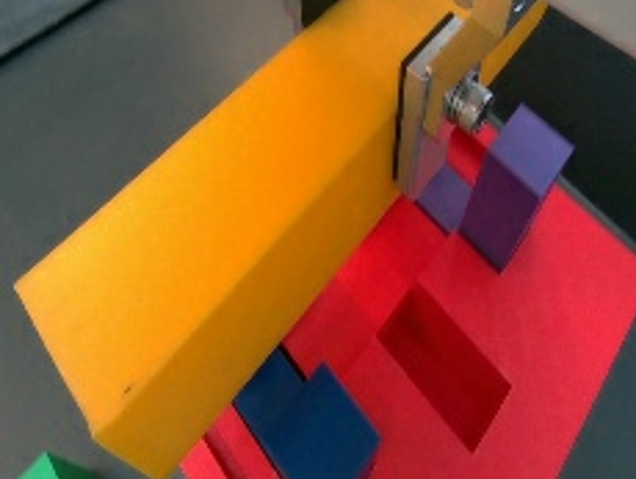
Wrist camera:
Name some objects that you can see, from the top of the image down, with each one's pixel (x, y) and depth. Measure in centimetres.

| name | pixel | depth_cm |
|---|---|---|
| purple block | [526, 156] | 20.2 |
| purple block | [446, 197] | 26.9 |
| blue block | [269, 391] | 21.8 |

